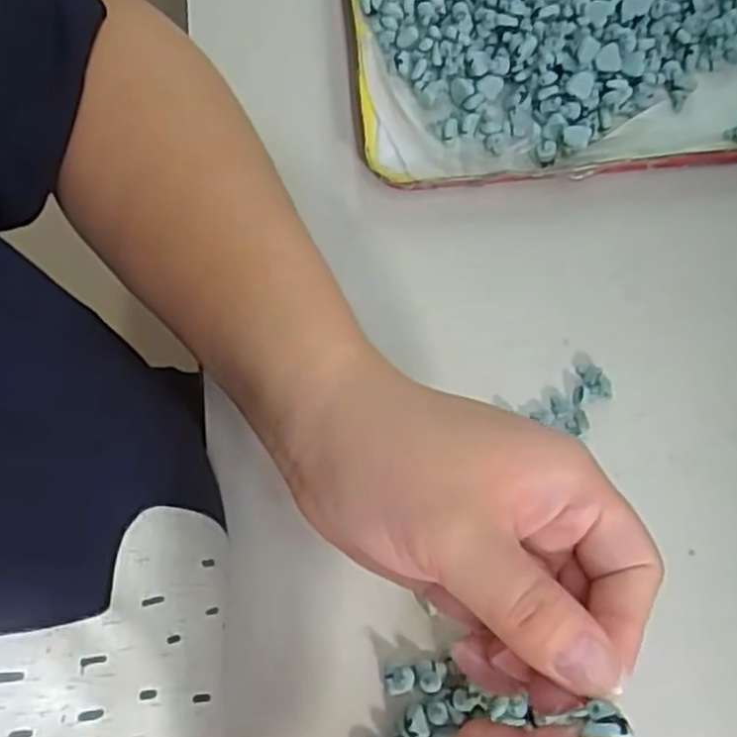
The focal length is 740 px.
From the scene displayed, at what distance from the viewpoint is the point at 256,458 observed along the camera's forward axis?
295 millimetres

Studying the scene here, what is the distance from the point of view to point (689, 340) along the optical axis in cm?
31.8

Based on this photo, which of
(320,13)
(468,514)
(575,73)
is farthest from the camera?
(320,13)

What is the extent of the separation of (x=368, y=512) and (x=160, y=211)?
12.5 cm

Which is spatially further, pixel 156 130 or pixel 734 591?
pixel 734 591

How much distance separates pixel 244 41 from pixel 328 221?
284 mm

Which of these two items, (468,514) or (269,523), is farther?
(269,523)

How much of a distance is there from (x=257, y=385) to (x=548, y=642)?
0.364 ft

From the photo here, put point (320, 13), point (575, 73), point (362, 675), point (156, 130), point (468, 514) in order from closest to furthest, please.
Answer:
point (468, 514), point (156, 130), point (362, 675), point (575, 73), point (320, 13)

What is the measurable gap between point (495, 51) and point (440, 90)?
30mm

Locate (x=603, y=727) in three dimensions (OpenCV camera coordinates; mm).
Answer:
(58, 88, 182)

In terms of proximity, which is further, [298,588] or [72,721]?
[298,588]

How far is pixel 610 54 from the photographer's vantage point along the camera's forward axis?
1.073 ft

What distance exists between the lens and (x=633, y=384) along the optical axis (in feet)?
1.023

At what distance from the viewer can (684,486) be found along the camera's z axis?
302mm

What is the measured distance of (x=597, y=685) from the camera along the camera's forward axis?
0.186 meters

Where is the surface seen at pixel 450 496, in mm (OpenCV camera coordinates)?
(22, 33, 193)

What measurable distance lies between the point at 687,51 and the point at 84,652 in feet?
1.128

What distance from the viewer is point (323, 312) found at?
0.233 meters

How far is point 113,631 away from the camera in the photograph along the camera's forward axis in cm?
21.4

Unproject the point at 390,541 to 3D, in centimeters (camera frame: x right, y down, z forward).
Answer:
(0.6, 4.6, 19.9)

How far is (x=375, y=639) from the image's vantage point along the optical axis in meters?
0.294

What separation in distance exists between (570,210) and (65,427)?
8.83 inches
